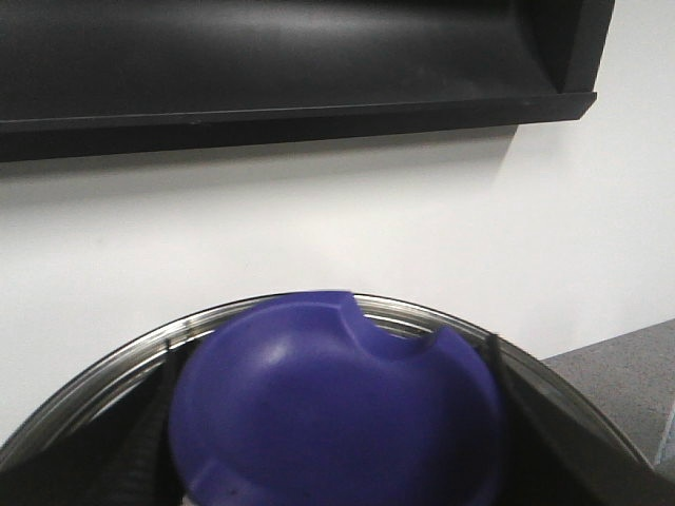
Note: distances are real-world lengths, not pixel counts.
Q: Length of the straight line joining the spot at pixel (392, 364) and the spot at pixel (410, 270)?
A: About 40.6 centimetres.
Q: How much is the distance from the spot at pixel (267, 470) to the spot at pixel (374, 210)?
A: About 38.0 centimetres.
Q: The spot at pixel (478, 21) — depth?
A: About 40.5 centimetres.
Q: From the spot at pixel (185, 356), how far is the spot at pixel (524, 156)?
A: About 46.7 centimetres.
Q: For this image, determine the depth of the spot at pixel (524, 156).
A: About 50.4 centimetres.
Q: quick check: the spot at pixel (267, 470) or the spot at pixel (374, 210) closer to cam?
A: The spot at pixel (267, 470).
Q: Judge whether the spot at pixel (392, 364) lies more than 4 centimetres away from the camera. True or false?
A: True.
Q: I want the one farther from the camera, the spot at pixel (185, 356) or the spot at pixel (410, 270).
A: The spot at pixel (410, 270).
